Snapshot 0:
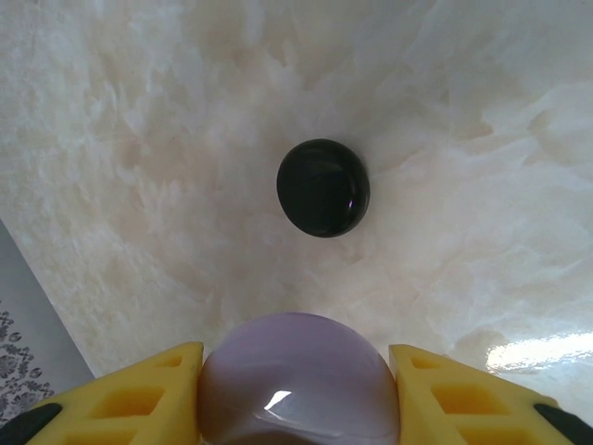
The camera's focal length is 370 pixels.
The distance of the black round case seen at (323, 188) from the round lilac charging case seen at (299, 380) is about one hundred seven millimetres.
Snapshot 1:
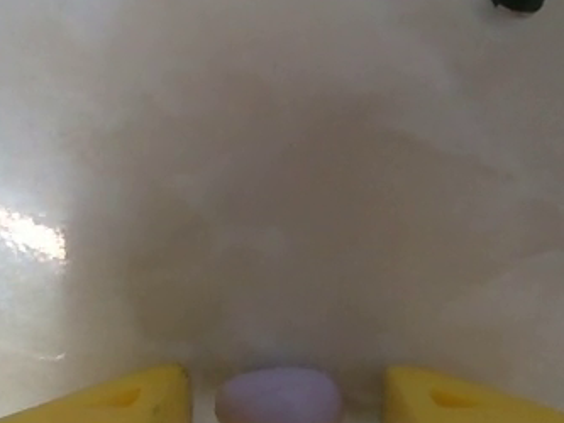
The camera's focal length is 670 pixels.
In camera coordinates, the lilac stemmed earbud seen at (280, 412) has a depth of eighty-seven millimetres.
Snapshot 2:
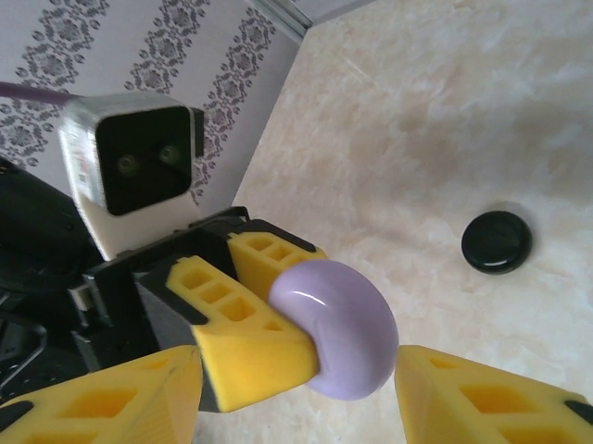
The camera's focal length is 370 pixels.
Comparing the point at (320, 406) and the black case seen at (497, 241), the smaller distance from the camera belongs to the black case seen at (497, 241).
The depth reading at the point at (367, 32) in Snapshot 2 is five hundred twenty-nine millimetres.
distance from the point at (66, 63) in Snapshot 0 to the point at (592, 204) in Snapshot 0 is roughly three hundred fifty-eight millimetres
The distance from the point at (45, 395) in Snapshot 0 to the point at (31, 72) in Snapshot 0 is four hundred forty-seven millimetres.
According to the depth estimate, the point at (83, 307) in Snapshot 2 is one hundred forty-three millimetres from the camera.
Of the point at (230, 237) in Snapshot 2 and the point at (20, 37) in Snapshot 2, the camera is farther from the point at (20, 37) in Snapshot 2.
